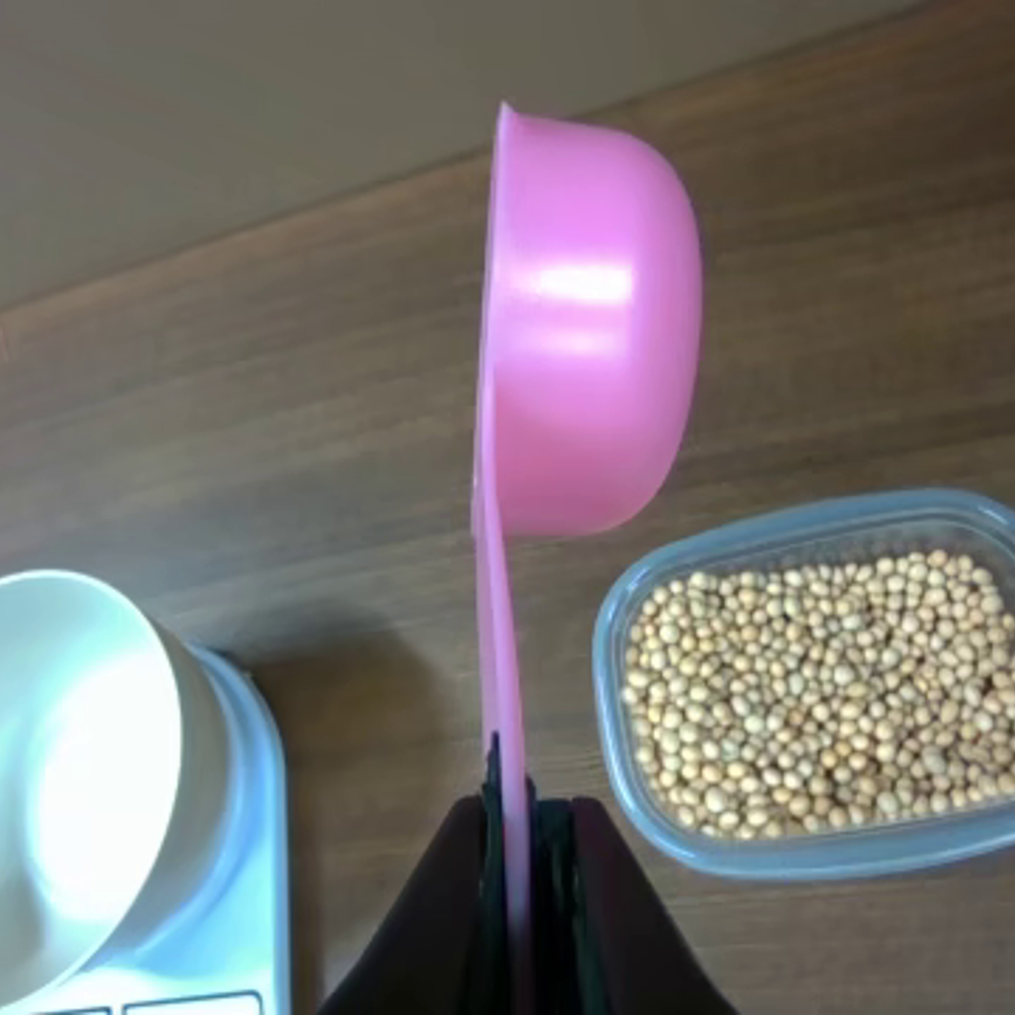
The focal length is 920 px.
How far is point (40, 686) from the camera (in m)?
0.420
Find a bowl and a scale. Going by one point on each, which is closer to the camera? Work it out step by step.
Bowl: pixel (852, 531), depth ≈ 32.7 cm
Scale: pixel (212, 962), depth ≈ 38.2 cm
Compare the depths: 32.7 < 38.2
Answer: bowl
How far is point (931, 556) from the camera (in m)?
0.338
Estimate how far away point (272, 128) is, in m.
0.504
